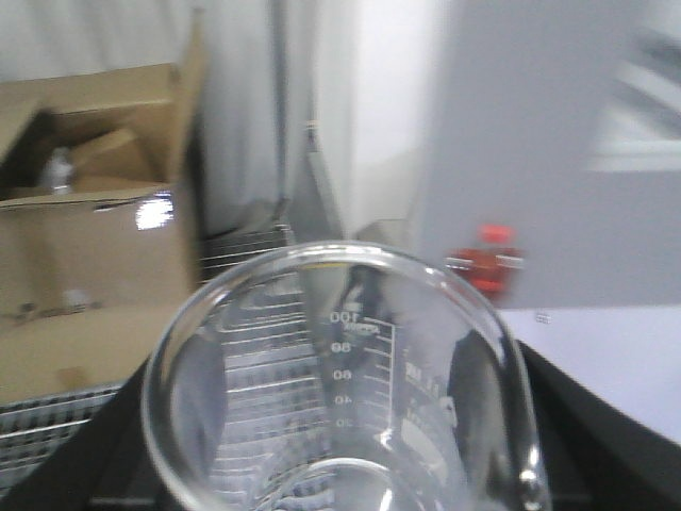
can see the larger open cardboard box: true
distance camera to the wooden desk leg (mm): can't see any wooden desk leg
